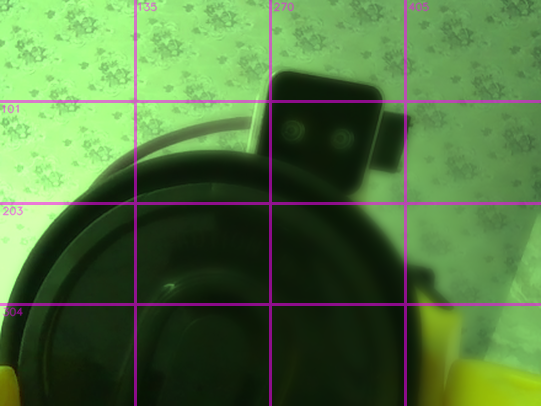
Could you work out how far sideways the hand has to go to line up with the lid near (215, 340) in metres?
0.003 meters to the left.
